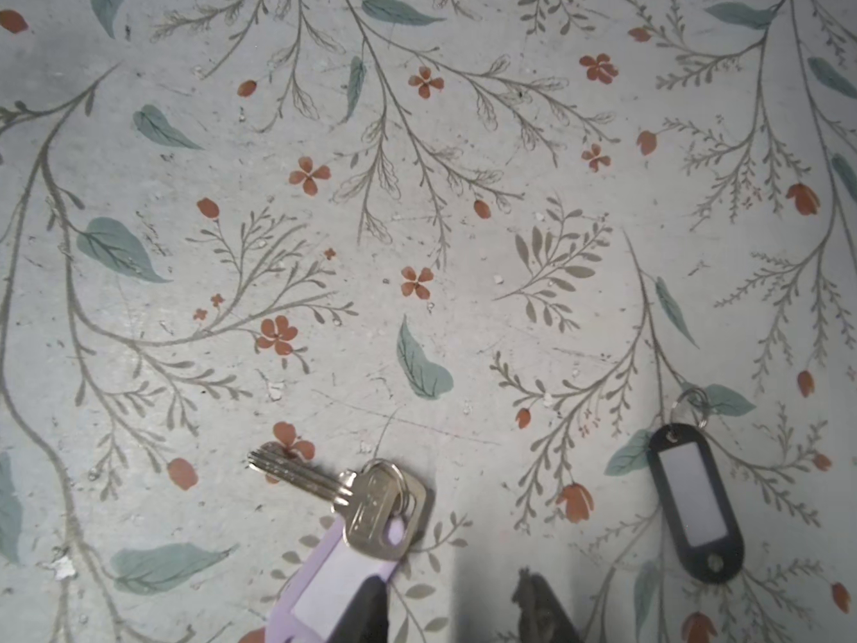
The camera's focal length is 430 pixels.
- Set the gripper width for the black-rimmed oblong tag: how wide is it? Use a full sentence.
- Width-wise, the black-rimmed oblong tag comes in at 22 millimetres.
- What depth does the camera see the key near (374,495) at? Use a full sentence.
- Measured from the camera, the key near (374,495) is 129 millimetres away.
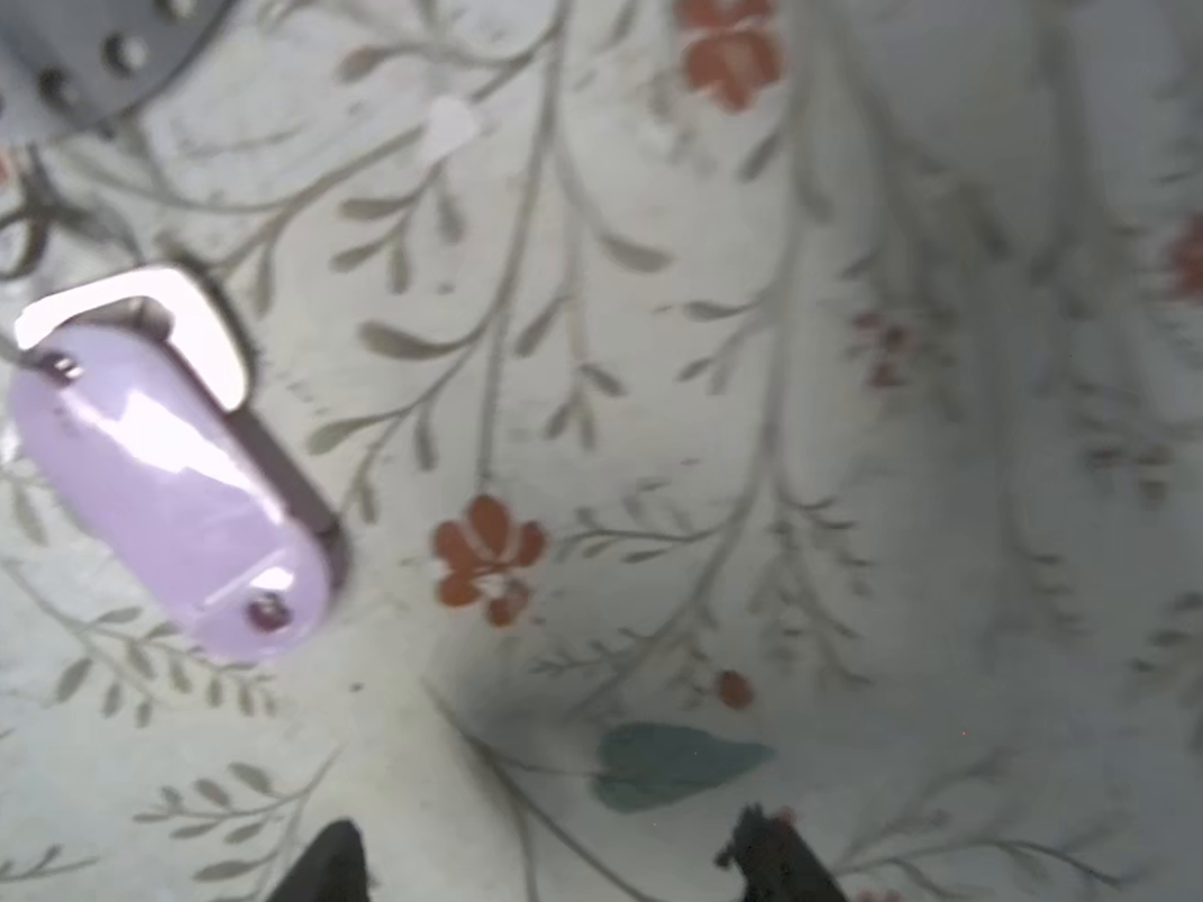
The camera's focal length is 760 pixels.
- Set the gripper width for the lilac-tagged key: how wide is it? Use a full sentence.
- Width-wise, the lilac-tagged key comes in at 21 millimetres.
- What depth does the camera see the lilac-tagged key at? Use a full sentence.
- Measured from the camera, the lilac-tagged key is 99 millimetres away.
